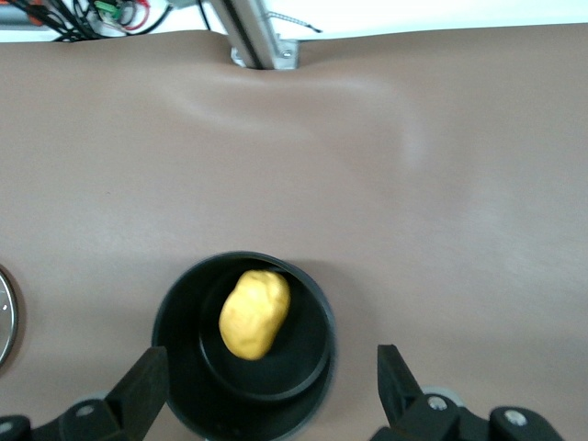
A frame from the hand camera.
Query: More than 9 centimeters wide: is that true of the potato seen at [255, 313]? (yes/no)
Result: no
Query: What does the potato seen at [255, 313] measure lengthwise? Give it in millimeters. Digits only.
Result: 90
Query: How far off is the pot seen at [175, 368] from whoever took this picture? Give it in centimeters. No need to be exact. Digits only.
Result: 35
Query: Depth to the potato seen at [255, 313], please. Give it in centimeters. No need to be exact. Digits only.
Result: 34
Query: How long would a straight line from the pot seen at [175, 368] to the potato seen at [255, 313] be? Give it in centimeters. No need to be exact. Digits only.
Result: 10
